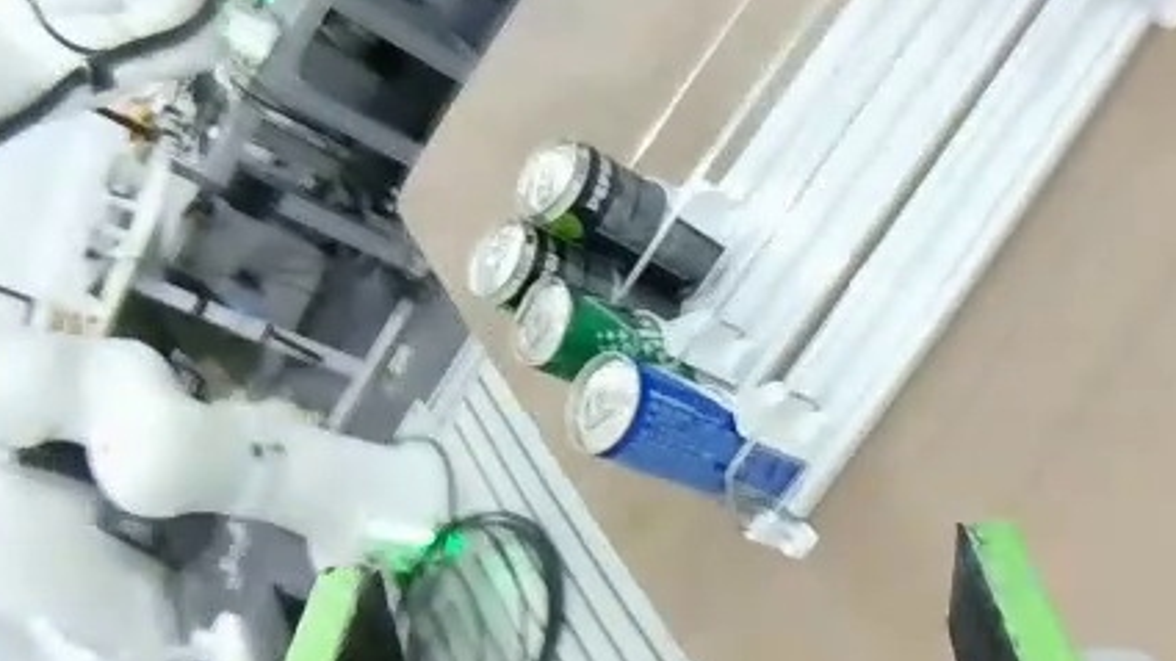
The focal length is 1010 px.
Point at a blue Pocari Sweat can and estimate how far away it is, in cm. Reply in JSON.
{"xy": [646, 419], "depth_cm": 46.7}
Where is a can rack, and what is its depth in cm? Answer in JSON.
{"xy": [958, 45], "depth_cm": 58.8}
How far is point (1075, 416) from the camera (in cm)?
46.3
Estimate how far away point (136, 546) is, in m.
3.185
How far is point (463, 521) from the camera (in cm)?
98.2
